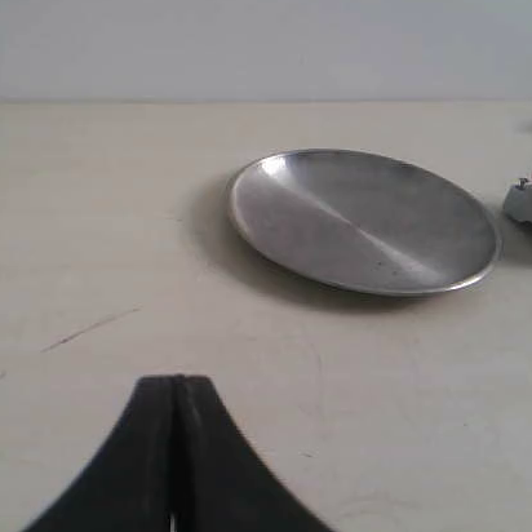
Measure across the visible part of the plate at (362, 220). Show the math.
Physical size ≈ 19.0 cm
Edges: (230, 193), (497, 252)
Apparent size = sqrt((497 - 230)^2 + (252 - 193)^2) = 273 px
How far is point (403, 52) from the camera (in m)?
0.674
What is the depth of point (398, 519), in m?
0.289
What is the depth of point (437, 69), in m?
0.692
